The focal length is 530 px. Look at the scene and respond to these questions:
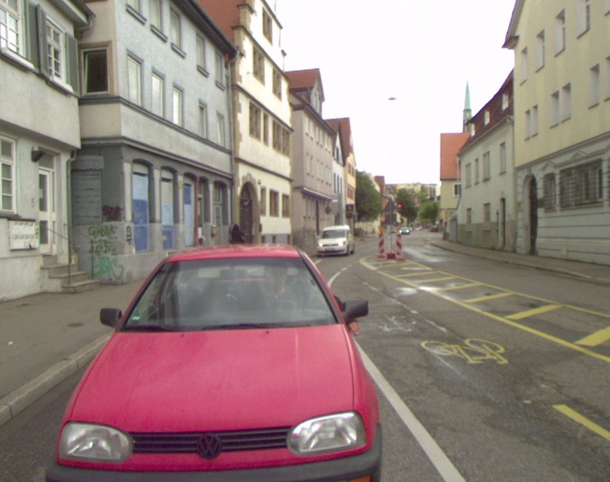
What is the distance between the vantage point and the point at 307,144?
3812cm

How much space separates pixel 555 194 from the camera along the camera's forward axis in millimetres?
23596

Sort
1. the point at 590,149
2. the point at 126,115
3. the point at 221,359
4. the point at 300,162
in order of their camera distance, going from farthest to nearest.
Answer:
the point at 300,162
the point at 590,149
the point at 126,115
the point at 221,359

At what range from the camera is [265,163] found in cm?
2846

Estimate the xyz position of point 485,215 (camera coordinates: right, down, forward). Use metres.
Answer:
(11.58, -1.71, 34.79)

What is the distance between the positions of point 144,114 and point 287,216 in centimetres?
1839

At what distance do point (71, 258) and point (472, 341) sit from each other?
33.3ft

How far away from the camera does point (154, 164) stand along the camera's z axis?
15.9 m

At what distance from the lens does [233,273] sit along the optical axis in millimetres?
3920

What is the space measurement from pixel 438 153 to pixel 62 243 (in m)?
55.7

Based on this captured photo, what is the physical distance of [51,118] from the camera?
1206 centimetres

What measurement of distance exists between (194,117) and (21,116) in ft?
30.1

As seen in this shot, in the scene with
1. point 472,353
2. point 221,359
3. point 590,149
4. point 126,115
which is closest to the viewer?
point 221,359

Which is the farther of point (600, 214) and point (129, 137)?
point (600, 214)

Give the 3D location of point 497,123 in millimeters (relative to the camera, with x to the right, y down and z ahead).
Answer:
(11123, -6899, 31419)

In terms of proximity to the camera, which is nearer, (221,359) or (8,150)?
(221,359)

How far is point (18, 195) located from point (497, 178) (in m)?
27.2

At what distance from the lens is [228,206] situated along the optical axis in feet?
76.5

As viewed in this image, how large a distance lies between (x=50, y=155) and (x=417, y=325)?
369 inches

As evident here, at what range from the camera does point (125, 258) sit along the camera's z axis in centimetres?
1407

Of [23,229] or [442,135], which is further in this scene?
[442,135]

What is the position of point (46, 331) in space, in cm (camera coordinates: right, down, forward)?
(-410, 142, 818)

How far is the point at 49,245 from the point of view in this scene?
12.7 m
